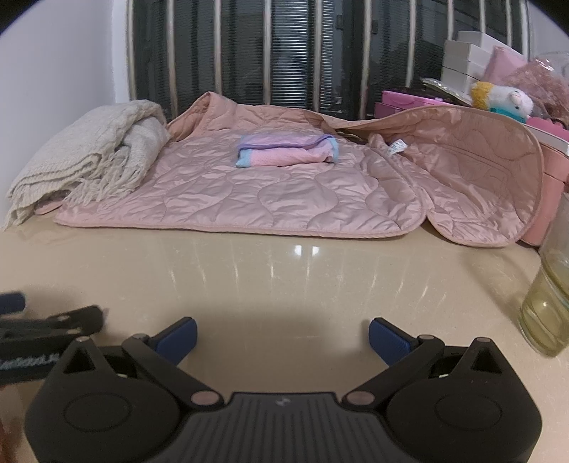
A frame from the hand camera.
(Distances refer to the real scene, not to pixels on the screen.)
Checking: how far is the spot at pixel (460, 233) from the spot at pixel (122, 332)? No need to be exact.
326 millimeters.
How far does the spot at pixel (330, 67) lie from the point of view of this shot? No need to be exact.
646 millimeters.
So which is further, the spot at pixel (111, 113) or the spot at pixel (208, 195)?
The spot at pixel (111, 113).
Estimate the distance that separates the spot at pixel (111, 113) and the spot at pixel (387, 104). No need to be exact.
648 millimeters.
